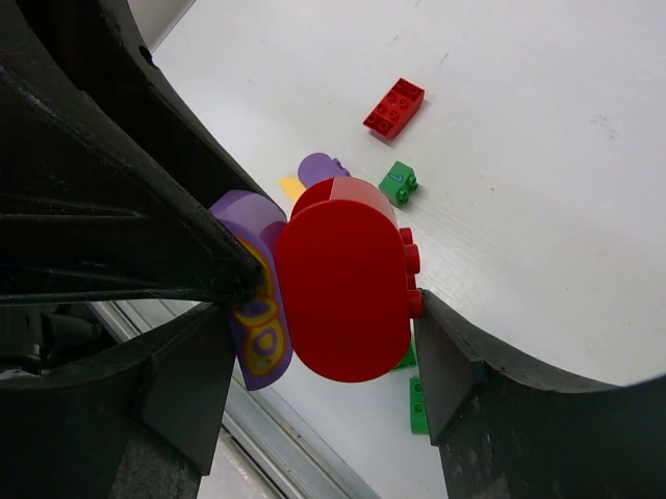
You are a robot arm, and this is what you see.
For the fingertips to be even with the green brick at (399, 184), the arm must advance 21 cm.
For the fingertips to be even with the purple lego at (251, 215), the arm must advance 1 cm.
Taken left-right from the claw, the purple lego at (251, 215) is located 2 cm to the left.
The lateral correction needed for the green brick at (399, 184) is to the right.
